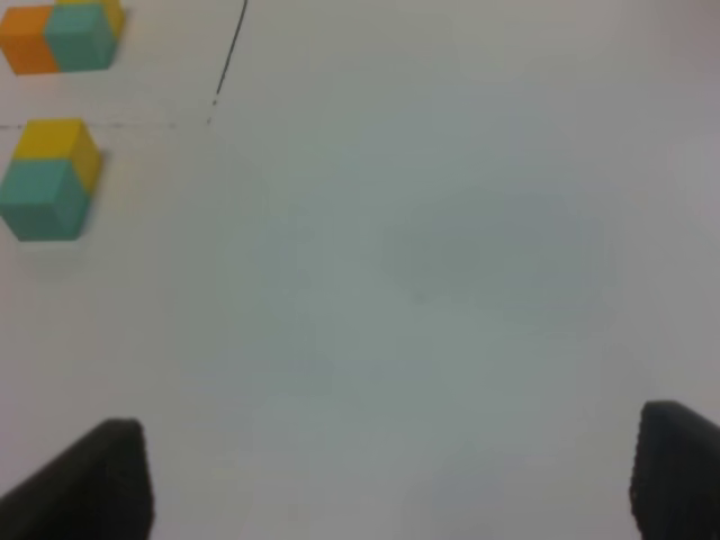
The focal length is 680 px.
On which side, left or right, of the fingers is the teal cube @ (43,197)? Reply in plain English.
Answer:
Confirmed: left.
The yellow block @ (48,140) closer than 84 cm to the fingertips?
Answer:
yes
What's the along-axis gap between the gripper tips and the teal cube @ (43,197)? Reply in plain English.
Answer:
30.0 cm ahead.
